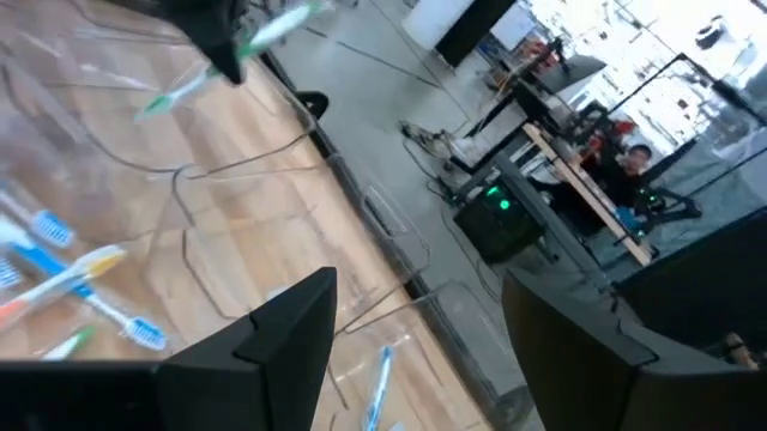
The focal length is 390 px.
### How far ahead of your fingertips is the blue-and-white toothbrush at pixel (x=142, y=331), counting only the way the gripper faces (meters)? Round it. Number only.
0.15

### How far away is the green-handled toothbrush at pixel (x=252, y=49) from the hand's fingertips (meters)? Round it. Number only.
0.32

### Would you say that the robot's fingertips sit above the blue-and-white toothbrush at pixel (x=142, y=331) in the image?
yes

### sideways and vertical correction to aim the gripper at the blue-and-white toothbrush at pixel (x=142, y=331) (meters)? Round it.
left 0.20; down 0.13

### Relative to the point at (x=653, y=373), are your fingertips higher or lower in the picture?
higher

